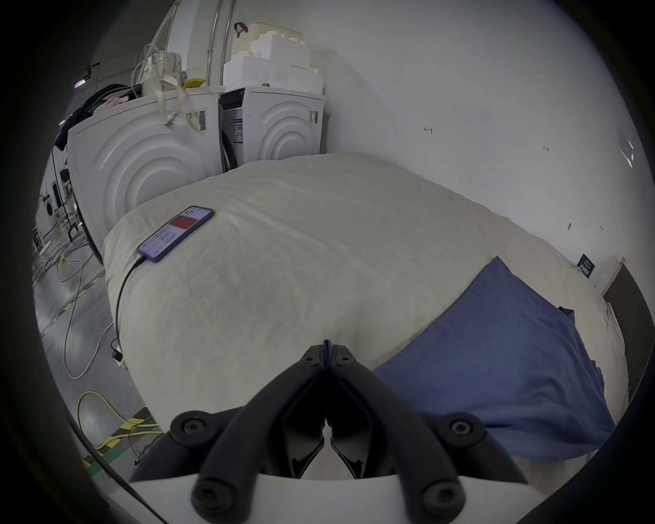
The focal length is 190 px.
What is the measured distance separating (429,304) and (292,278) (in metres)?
0.19

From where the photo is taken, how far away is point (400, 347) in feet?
0.61

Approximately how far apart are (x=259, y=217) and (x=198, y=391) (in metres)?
0.30

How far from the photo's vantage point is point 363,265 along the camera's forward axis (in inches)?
10.92

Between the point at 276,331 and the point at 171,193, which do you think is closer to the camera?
the point at 276,331

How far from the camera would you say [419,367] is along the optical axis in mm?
168

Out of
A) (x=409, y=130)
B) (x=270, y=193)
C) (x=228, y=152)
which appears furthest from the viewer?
(x=409, y=130)

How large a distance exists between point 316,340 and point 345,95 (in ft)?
4.31

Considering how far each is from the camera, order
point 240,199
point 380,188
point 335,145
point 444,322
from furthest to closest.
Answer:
point 335,145
point 380,188
point 240,199
point 444,322

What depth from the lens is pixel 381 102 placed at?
2.664 feet

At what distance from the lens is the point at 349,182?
541 millimetres

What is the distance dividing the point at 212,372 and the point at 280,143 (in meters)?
0.95

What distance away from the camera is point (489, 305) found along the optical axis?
235 mm

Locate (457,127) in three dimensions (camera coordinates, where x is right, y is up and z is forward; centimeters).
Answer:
(64.8, 68.0, 66.8)

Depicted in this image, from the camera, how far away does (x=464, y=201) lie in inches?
26.68

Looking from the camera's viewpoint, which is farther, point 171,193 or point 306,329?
point 171,193

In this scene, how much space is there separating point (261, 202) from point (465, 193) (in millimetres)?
1005

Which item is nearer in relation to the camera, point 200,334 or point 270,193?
point 200,334

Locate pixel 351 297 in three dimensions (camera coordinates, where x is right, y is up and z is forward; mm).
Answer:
(29, -43, 232)

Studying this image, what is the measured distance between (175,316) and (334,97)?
135.6cm

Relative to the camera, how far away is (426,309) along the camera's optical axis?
0.746 ft

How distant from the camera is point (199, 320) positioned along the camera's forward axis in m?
0.18

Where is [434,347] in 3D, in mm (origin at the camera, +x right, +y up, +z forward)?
(121, -96, 185)
